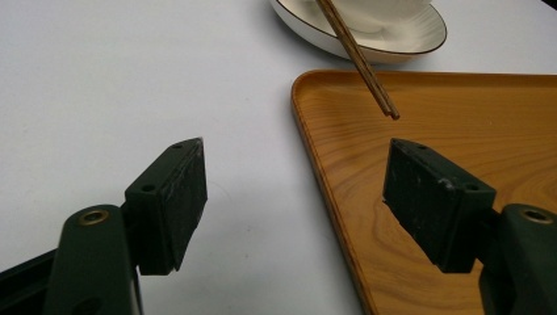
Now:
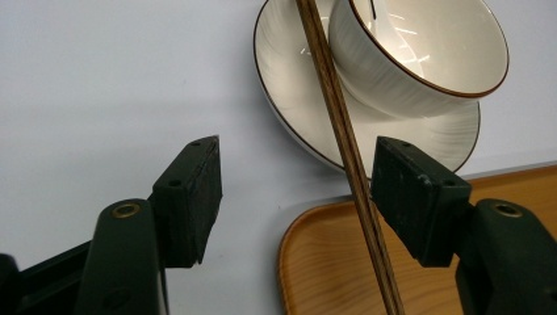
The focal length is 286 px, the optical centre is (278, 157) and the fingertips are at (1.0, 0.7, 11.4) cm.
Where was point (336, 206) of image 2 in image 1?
[338, 72]
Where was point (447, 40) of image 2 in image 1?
out of view
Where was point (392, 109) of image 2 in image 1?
[379, 15]
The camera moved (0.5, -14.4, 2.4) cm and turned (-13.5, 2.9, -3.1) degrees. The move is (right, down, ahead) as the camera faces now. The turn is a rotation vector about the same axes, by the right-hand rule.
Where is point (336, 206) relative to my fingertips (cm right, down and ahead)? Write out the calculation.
In image 1: (338, 72)
Lens distortion: small
With the camera's turn undone = (338, 72) rotated by (13.5, -2.9, 3.1) degrees = (335, -4)
Shift in y = -4 - 206 = -210 px
Pixels from centre = -4 - 157 = -161 px
Depth = (focal length * move down - pixels from centre * move ahead) / shift = (286 * (-14.4) - (-161) * 2.4) / (-210) = (-4118.4 - (-386.4)) / (-210) = -3732 / (-210) = 17.8 cm
Right of the camera = (x - centre x) * depth / focal length = (336 - 278) * 17.8 / 286 = 3.6 cm
Down from the camera = (y - centre y) * depth / focal length = (206 - 157) * 17.8 / 286 = 3.0 cm
Offset = (right, down, depth) - fingertips = (3.6, 3.0, 17.8) - (1.0, 0.7, 11.4) = (2.6, 2.3, 6.4) cm
Between the fingers? no
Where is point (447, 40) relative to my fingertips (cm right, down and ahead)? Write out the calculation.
In image 1: out of view, so can't triangulate
Depth ≈ 20.2 cm
Right of the camera ≈ 12.0 cm
Down from the camera ≈ -8.4 cm
Offset = (right, down, depth) - fingertips = (12.0, -8.4, 20.2) - (1.0, 0.7, 11.4) = (11.0, -9.1, 8.8) cm
Between the fingers? no
